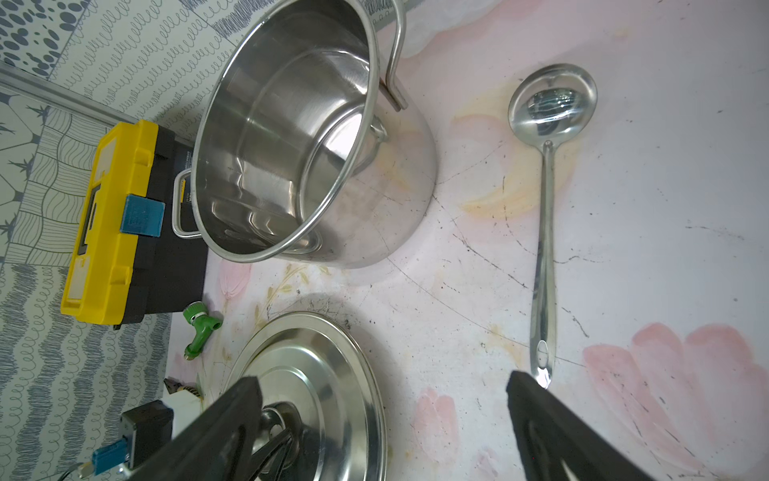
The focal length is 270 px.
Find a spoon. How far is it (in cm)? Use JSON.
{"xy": [554, 101], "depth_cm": 25.3}
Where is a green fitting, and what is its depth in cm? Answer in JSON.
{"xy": [201, 321], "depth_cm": 52.7}
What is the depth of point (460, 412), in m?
0.28
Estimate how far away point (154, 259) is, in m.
0.51
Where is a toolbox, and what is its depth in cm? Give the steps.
Pixel: (137, 271)
Edge pixels: (125, 323), (169, 130)
Span in pixels = sqrt((169 - 125)^2 + (323 - 130)^2) = 198 px
Physical span: about 34.9 cm
Depth = focal length * physical span / span in pixels = 270 * 34.9 / 198 = 47.6 cm
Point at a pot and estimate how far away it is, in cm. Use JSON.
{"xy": [313, 171], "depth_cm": 46.1}
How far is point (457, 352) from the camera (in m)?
0.30
